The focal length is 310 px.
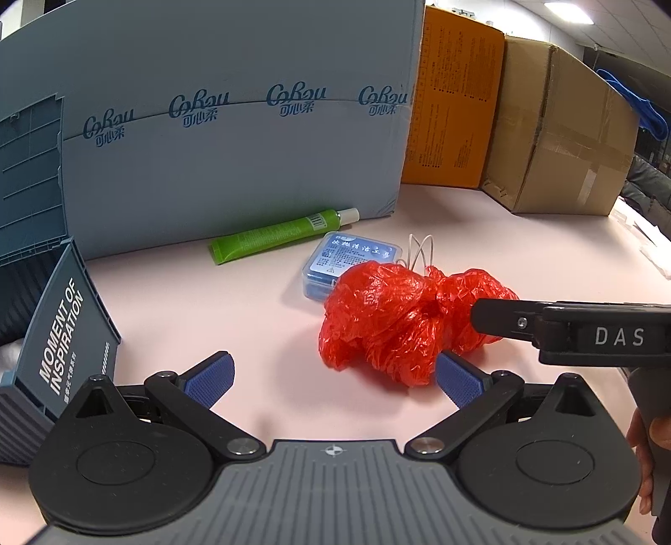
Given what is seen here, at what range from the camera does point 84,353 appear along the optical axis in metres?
0.142

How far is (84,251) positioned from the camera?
0.261 metres

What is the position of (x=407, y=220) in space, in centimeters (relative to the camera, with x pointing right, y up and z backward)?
(9.1, 7.6, -37.7)

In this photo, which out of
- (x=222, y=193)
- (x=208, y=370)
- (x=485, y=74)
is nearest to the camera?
(x=208, y=370)

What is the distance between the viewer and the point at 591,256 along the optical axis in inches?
14.35

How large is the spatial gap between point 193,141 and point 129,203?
90 millimetres

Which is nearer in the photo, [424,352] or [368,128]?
[424,352]

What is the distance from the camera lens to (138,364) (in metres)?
0.190

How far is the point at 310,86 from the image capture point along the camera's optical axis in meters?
0.247

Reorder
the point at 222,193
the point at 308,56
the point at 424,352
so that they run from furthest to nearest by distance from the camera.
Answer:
the point at 222,193, the point at 308,56, the point at 424,352

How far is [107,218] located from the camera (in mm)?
252

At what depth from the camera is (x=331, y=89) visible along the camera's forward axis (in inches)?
10.00

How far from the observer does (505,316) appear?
0.441ft

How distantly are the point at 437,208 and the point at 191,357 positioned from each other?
0.358 m

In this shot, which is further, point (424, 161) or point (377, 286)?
point (424, 161)

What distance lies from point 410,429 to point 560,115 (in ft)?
1.546

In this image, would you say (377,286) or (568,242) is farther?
(568,242)

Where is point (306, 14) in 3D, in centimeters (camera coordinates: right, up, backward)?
(-2.4, 23.3, -20.0)

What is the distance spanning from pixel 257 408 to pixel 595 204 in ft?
2.385

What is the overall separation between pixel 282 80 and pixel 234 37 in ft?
0.201

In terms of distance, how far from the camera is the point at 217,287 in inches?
10.23

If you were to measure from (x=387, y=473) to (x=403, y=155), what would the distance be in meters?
0.333

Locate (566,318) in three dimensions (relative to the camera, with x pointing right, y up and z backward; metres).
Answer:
(0.079, -0.013, -0.085)
